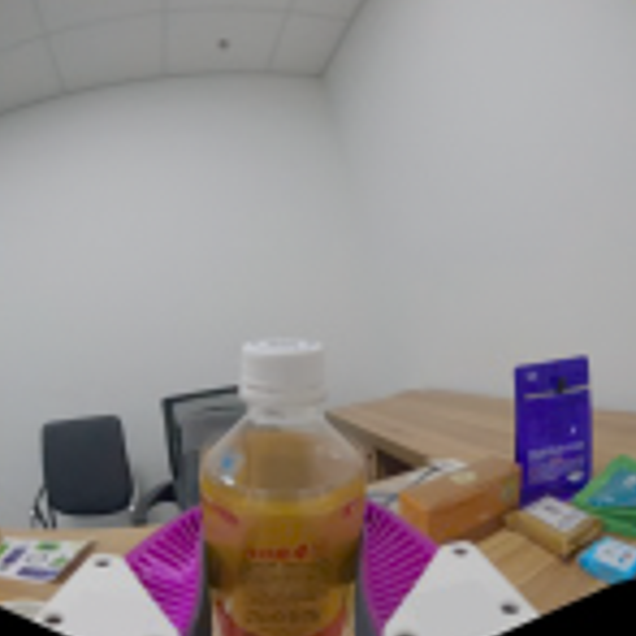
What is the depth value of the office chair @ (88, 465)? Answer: approx. 117.4 centimeters
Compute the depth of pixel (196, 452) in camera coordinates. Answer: approx. 105.7 centimeters
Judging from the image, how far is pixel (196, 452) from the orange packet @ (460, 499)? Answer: approx. 90.2 centimeters
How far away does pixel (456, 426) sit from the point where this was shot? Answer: approx. 90.0 centimeters
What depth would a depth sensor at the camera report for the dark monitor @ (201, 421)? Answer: approx. 111.4 centimeters
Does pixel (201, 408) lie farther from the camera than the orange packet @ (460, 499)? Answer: yes
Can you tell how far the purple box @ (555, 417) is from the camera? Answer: approx. 42.0 centimeters
